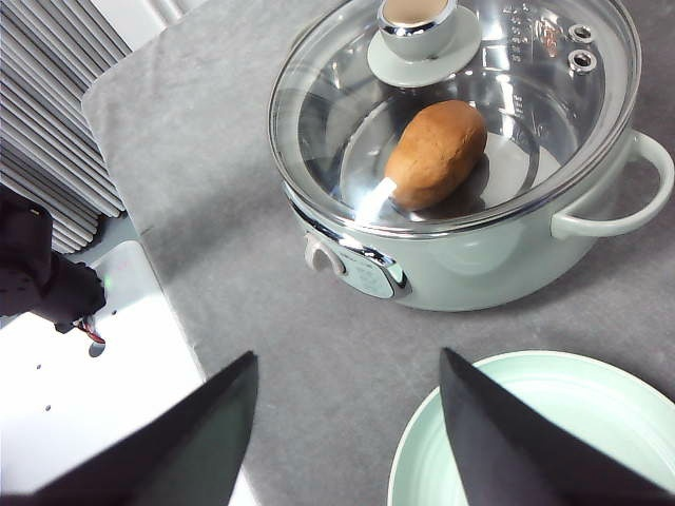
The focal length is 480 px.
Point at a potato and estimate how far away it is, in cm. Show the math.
Location: (435, 153)
Endpoints: (400, 207), (467, 105)
Size in the image = √((467 - 400)² + (207 - 105)²) = 122 px
True size ≈ 8.9 cm
Depth = focal length · true size / size in the image = 480 · 8.9 / 122 = 35.0 cm
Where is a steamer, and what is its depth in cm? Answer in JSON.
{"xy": [464, 158], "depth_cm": 34.7}
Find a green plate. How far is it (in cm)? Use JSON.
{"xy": [596, 414], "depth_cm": 31.5}
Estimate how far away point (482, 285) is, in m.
0.314
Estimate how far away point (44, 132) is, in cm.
137.0
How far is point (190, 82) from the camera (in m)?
0.636
